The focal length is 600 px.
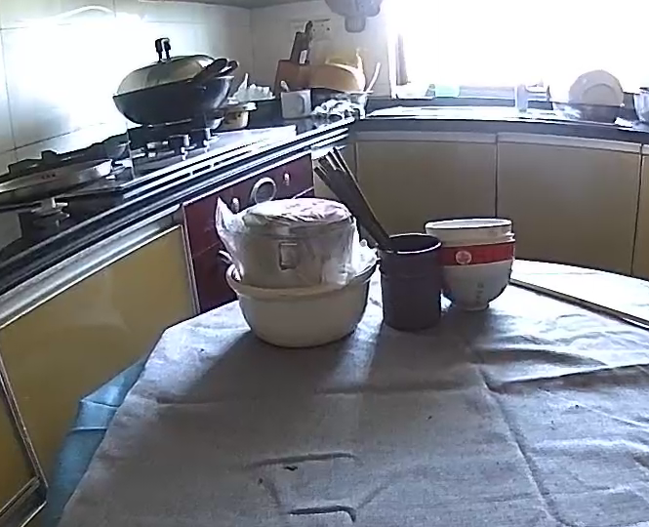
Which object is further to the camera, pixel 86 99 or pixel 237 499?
pixel 86 99

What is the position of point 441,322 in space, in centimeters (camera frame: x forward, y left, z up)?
(75.1, -14.9, -7.3)

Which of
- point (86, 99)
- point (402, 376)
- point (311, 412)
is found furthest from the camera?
point (86, 99)

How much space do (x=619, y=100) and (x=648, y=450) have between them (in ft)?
5.103

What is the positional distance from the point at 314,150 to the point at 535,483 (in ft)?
3.959

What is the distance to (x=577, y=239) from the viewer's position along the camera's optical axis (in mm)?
1690

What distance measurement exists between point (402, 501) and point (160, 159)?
3.030 ft

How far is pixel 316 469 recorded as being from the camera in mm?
485

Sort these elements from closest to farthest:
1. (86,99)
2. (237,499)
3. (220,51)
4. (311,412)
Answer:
(237,499) < (311,412) < (86,99) < (220,51)

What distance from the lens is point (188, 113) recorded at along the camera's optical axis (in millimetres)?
1395

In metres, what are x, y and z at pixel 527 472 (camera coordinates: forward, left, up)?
(0.454, -0.170, -0.169)

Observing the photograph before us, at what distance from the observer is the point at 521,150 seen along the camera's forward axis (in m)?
1.699

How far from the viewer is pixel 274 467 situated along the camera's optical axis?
0.490m

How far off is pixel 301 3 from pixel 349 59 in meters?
0.323

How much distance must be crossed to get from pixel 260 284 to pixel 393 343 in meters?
0.172

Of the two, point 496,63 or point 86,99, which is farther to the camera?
point 496,63

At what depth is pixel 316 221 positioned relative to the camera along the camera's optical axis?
2.253 ft

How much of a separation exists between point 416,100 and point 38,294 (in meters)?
1.879

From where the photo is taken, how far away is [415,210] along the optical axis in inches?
72.43

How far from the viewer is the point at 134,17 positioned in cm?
168.0

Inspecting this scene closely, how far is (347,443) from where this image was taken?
1.696ft

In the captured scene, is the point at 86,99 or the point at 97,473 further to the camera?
the point at 86,99

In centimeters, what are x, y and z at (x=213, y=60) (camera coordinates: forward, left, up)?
(141.1, 27.3, 51.0)
